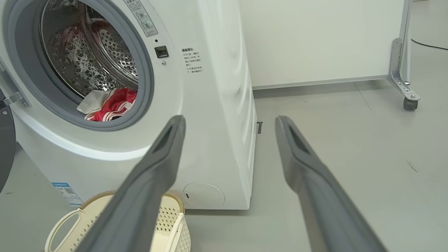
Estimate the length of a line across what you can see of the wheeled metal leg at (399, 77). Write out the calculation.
True span ≈ 26.0 cm
Edges: (391, 48), (410, 110)
Span in the image = √((410 - 391)² + (110 - 48)²) = 65 px
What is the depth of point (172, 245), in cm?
44.1
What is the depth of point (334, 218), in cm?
6.0
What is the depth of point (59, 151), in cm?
61.0
